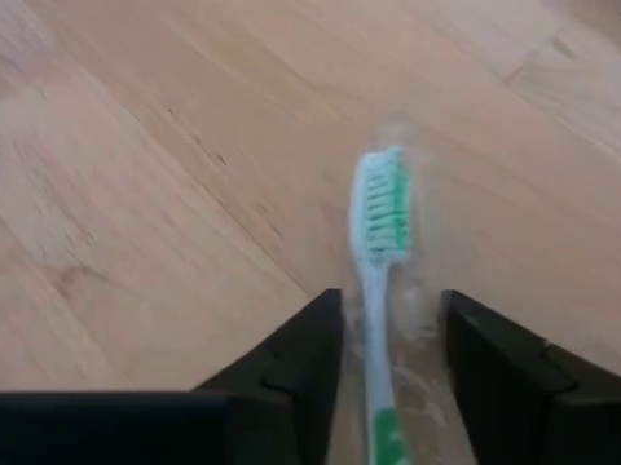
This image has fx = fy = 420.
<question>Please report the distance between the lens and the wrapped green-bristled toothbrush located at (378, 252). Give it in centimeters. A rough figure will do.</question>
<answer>The depth is 10 cm.</answer>
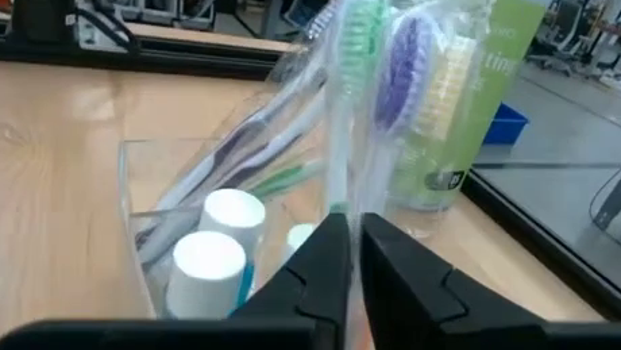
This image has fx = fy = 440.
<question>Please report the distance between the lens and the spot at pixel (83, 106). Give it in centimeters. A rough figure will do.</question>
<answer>The depth is 38 cm.</answer>
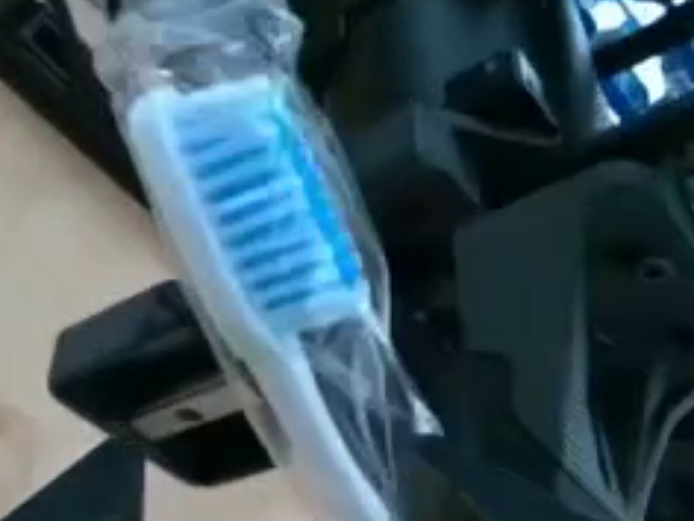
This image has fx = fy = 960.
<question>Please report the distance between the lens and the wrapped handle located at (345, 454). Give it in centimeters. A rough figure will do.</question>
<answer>The depth is 11 cm.</answer>
